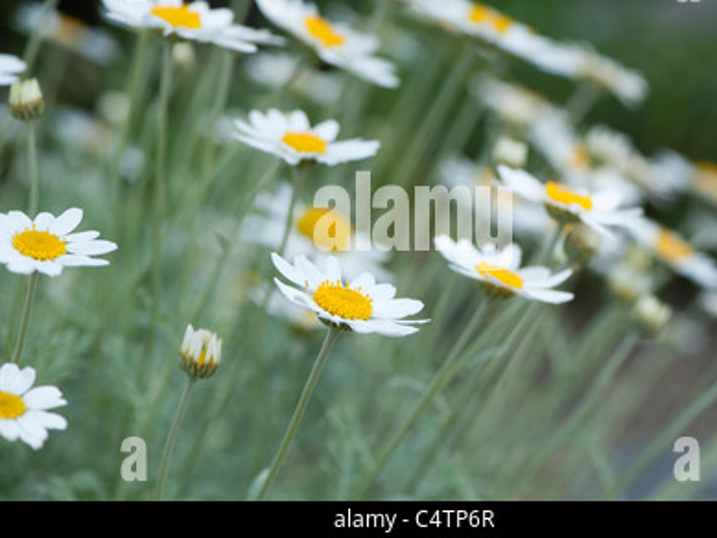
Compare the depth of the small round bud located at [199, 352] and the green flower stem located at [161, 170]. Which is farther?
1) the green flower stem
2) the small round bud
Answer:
1
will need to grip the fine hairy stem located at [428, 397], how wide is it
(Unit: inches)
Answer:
0.1 in
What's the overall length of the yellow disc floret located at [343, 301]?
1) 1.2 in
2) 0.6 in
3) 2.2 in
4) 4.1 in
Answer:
2
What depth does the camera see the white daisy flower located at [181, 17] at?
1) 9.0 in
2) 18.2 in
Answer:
2
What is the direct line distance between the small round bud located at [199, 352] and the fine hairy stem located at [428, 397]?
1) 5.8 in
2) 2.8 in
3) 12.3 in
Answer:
2
